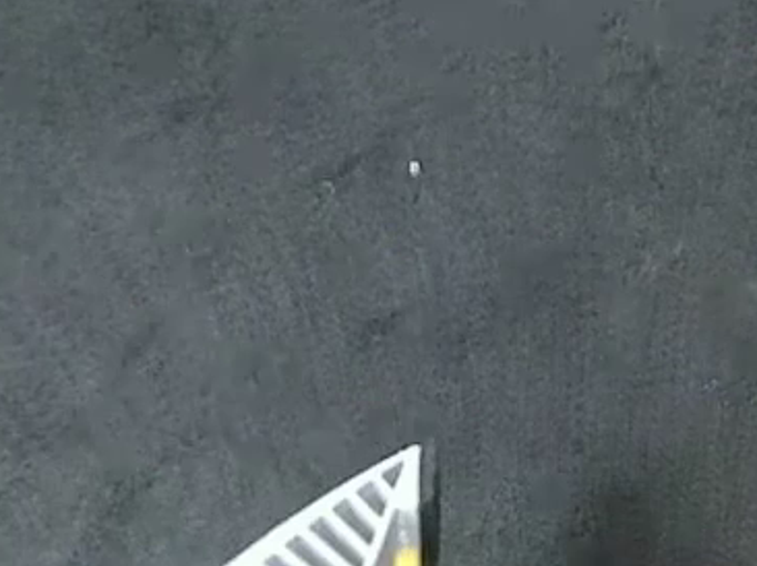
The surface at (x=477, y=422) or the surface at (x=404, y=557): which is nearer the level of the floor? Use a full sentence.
The one that's lower is the surface at (x=477, y=422).
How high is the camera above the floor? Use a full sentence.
The lens's height over the floor is 17.8 centimeters.
